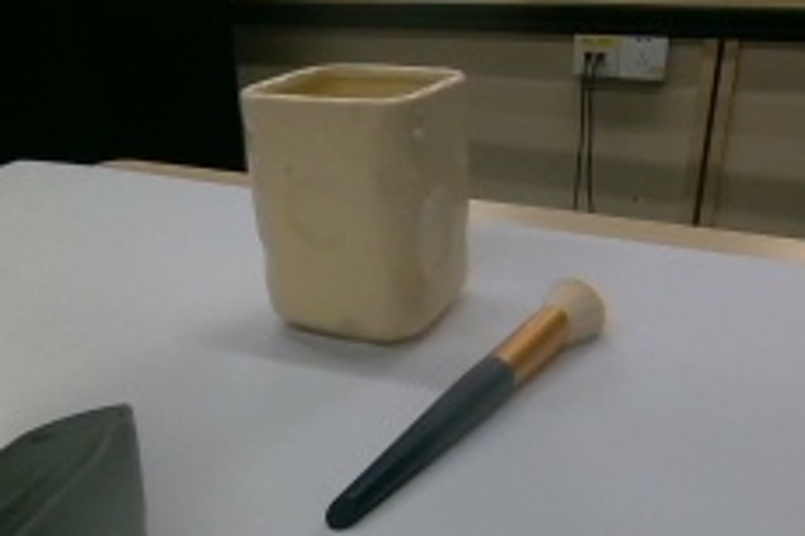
The overall length of the cup at pixel (355,127) works out to 0.135 m.
The distance from the camera to the large makeup brush at pixel (565,320) is 0.331 m.
The real width of the cup at pixel (355,127) is roughly 0.096 m.
